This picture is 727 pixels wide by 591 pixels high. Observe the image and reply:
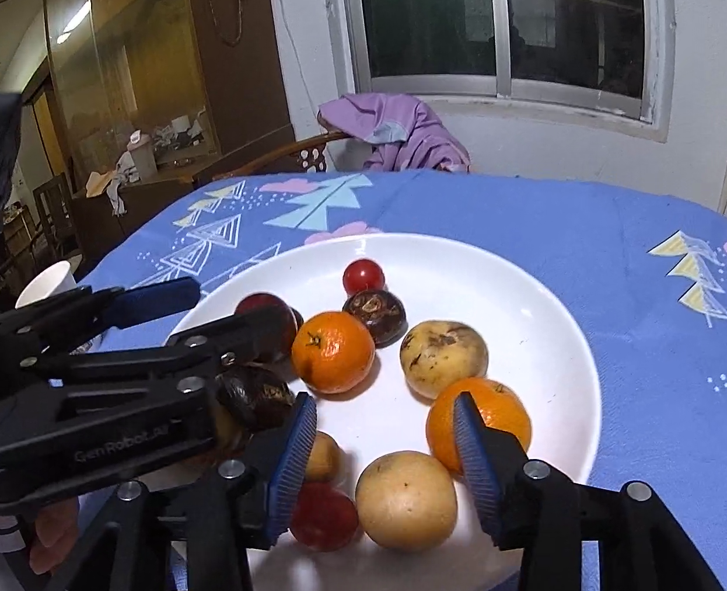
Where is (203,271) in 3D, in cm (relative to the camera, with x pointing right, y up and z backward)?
(-16.8, 2.6, -35.1)

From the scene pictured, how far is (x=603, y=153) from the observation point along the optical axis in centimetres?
92.6

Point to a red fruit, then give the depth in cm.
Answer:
(324, 516), 11.9 cm

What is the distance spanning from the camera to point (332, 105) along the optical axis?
0.973 metres

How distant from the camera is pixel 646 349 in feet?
0.622

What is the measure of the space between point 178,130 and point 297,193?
4.438 ft

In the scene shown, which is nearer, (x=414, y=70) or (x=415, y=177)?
(x=415, y=177)

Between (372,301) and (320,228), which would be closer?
(372,301)

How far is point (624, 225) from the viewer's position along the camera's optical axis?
304 millimetres

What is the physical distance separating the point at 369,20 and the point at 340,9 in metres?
0.127

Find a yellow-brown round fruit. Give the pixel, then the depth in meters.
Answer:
[405, 500], 0.119 meters

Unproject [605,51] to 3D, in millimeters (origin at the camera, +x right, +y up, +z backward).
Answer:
(797, 850, -799)

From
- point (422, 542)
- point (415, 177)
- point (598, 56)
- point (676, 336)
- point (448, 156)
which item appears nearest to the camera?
point (422, 542)

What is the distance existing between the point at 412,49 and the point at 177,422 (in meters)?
1.421

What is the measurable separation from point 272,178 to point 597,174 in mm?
1051

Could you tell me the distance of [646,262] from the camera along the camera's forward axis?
256 mm

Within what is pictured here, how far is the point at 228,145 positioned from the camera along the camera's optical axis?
1056 mm

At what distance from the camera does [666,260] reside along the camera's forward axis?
0.823 feet

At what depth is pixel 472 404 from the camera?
0.106m
